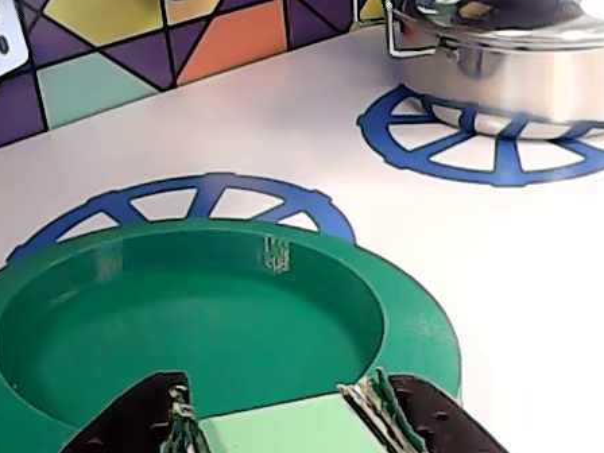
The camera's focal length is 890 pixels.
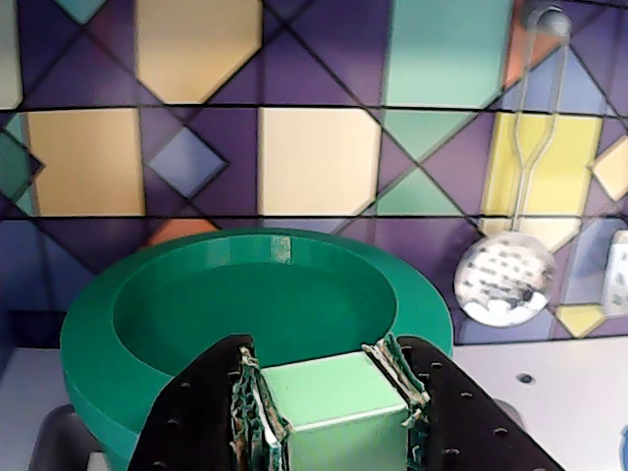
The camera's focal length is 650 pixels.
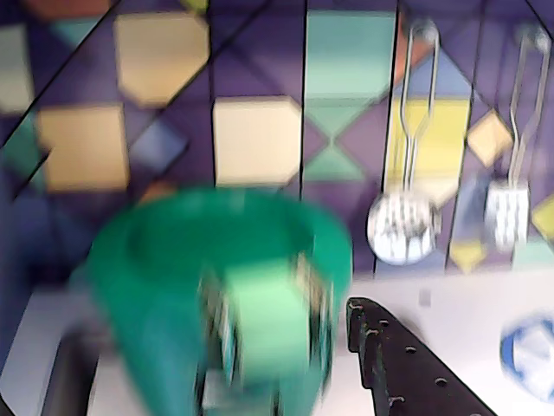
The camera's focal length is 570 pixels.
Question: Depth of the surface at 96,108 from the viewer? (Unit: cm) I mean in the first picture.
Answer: 39.1

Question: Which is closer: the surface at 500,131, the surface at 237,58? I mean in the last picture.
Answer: surface at 237,58

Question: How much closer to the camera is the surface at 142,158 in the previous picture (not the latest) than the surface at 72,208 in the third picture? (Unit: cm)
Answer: 6.3

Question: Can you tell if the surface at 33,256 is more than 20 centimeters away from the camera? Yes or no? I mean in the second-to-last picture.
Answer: Yes

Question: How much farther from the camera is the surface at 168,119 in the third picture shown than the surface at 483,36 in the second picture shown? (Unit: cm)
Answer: 5.1

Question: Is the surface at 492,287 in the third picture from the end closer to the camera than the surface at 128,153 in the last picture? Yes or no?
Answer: Yes

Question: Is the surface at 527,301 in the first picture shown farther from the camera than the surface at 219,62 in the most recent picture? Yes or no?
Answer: No

